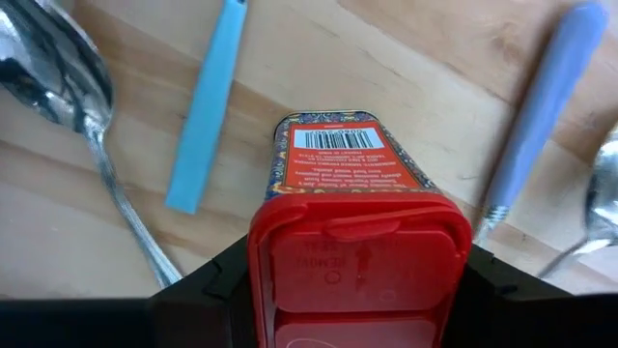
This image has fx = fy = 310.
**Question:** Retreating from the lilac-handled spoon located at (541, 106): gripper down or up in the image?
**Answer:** Down.

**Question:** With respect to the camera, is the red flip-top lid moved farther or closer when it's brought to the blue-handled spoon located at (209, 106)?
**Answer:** Farther.

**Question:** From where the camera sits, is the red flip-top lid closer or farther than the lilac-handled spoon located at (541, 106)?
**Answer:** Closer.

